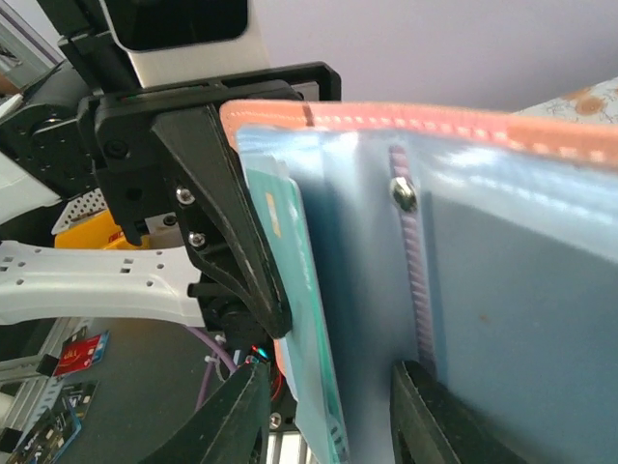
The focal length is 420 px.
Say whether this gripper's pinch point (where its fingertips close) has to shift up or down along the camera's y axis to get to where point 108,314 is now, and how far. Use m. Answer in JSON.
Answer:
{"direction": "down", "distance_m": 0.040}

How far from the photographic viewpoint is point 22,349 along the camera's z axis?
0.775 metres

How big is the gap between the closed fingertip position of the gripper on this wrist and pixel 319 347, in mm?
9

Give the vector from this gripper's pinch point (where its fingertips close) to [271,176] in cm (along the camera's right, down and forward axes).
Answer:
(-1.5, -4.8, 0.4)

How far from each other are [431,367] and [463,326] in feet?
0.053

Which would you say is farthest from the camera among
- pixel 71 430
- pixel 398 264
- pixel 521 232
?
pixel 71 430

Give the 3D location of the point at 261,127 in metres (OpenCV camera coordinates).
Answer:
(-0.012, -0.026, 0.103)

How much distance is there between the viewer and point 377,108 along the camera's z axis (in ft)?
0.236

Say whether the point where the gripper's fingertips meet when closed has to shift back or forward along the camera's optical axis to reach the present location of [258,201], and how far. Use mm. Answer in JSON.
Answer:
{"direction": "forward", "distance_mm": 19}

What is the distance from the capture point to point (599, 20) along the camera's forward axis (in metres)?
0.447

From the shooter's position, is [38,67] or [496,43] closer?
[496,43]

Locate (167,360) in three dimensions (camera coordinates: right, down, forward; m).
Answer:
(-0.188, 0.171, 0.558)

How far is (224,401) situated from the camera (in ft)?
0.237

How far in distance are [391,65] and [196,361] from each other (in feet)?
1.475

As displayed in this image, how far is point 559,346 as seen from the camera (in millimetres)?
65

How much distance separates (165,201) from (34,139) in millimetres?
126

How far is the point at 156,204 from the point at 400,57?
17.48 inches

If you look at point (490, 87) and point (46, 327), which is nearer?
point (490, 87)

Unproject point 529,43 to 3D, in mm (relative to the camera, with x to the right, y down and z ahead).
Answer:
(261, -223, 476)

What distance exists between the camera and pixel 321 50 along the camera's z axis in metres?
0.525

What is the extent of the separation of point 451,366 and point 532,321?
0.075 feet

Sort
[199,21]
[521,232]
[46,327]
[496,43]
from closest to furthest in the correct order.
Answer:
[521,232], [199,21], [496,43], [46,327]

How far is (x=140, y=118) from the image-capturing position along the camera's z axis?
5.49 inches

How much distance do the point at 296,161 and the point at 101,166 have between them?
0.098 m

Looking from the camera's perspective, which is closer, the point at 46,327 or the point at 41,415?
the point at 41,415

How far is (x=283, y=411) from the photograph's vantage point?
414 mm

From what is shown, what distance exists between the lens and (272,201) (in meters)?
0.101
